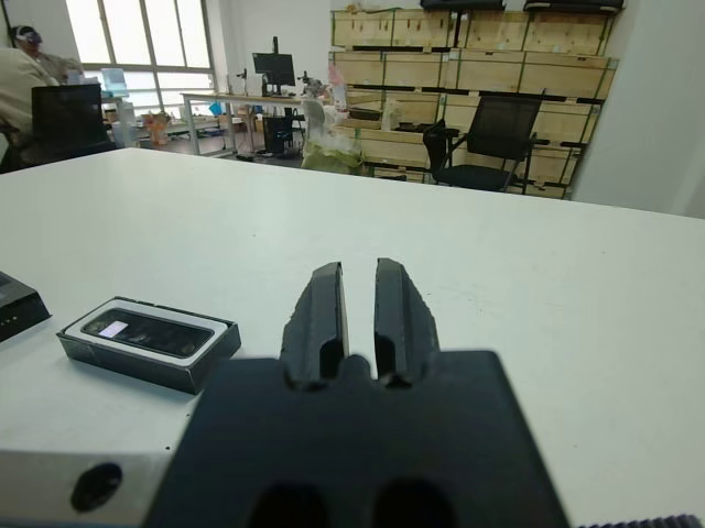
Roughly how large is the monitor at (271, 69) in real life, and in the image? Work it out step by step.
Physical size ≈ 39.0 cm
Opposite edges: (256, 69), (293, 69)
Apparent size = 293 − 256 = 37 px
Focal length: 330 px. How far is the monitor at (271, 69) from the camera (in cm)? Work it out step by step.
Distance from the camera = focal length × physical size / apparent size = 330 × 39.0 / 37 = 347.8 cm
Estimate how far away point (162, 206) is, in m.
0.49
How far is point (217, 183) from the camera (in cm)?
60.3
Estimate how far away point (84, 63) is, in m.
3.14
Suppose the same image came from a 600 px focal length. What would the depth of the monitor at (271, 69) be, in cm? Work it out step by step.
Distance from the camera = focal length × physical size / apparent size = 600 × 39.0 / 37 = 632.4 cm
